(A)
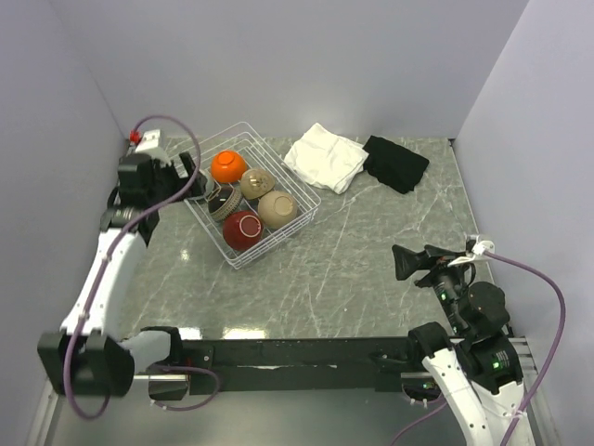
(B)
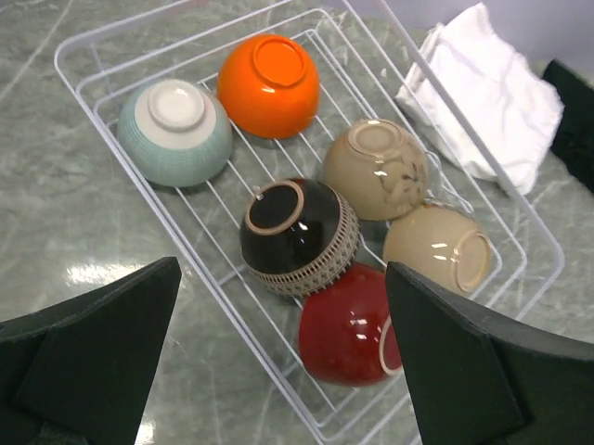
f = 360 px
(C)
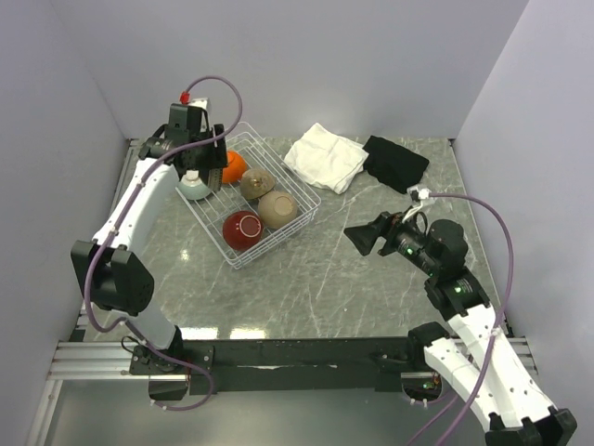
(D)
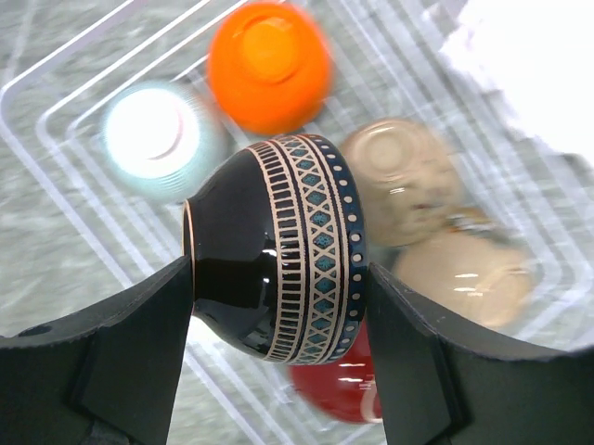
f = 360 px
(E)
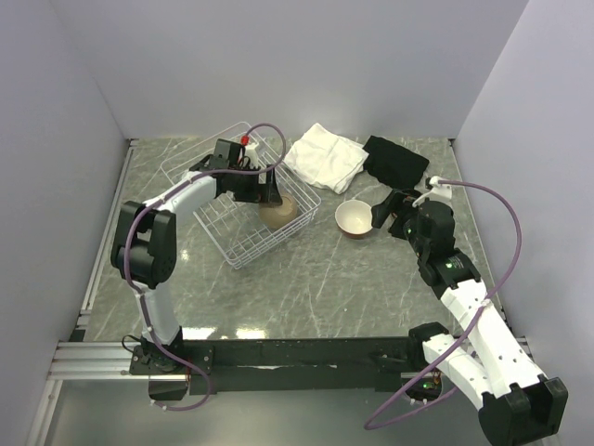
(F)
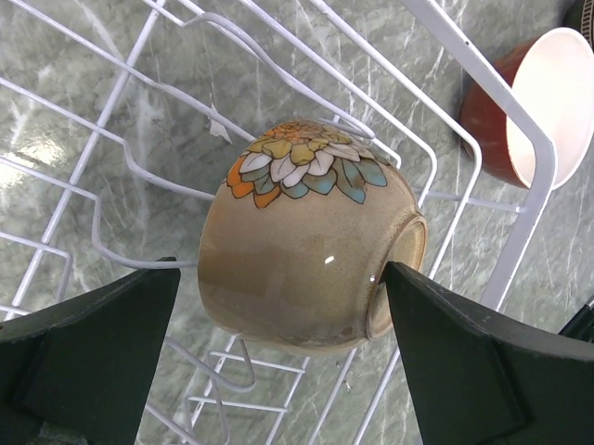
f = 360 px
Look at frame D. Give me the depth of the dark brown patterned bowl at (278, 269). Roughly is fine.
approx. 13 centimeters
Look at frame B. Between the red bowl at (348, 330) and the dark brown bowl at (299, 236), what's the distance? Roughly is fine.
approx. 8 centimeters
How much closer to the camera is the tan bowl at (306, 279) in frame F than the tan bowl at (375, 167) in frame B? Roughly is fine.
20 centimeters
